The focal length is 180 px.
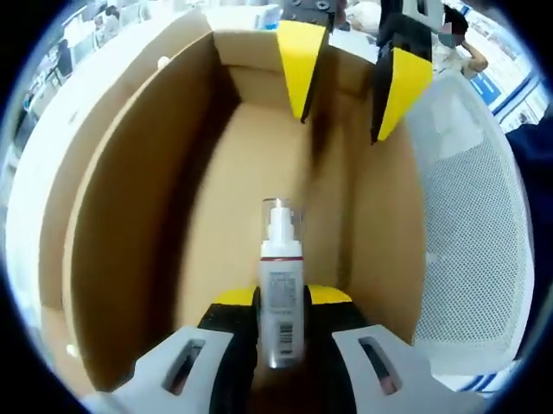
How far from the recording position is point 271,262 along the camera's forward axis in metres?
0.10

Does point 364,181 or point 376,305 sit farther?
point 364,181

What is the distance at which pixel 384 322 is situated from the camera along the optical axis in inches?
2.78

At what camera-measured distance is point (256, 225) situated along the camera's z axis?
0.456 feet

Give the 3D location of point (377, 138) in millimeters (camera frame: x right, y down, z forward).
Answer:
(45, -32, 75)

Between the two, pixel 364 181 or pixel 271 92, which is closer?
pixel 364 181

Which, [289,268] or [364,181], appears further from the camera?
[364,181]

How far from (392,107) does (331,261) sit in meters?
0.12

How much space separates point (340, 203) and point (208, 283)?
0.418 ft

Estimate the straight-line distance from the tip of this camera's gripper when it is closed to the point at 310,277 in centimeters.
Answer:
2.6

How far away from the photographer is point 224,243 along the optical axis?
0.13 m

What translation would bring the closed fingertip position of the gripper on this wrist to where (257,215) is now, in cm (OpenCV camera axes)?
(-1.7, -4.3, 1.7)

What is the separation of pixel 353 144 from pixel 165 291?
0.681ft

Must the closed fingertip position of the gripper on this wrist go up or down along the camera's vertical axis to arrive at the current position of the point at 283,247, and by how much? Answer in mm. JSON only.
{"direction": "up", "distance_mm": 25}

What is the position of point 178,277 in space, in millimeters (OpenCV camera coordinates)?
(-80, 55, 114)

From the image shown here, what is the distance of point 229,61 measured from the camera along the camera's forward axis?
121 millimetres

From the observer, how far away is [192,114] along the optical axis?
0.416ft

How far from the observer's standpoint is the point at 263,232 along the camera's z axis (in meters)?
0.14

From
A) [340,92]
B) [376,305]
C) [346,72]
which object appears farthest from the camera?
[340,92]

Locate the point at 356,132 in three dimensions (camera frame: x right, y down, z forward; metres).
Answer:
(0.070, -0.070, 0.155)

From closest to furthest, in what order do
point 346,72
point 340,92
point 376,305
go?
point 376,305, point 346,72, point 340,92

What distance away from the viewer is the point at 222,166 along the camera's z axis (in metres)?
0.15

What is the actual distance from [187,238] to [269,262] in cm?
6.9

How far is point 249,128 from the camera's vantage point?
166 millimetres

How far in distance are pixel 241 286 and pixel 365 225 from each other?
0.10 metres

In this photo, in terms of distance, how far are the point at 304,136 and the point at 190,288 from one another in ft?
0.56

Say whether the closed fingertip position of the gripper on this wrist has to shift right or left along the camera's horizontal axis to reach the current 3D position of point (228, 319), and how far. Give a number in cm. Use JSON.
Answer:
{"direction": "left", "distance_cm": 2.2}
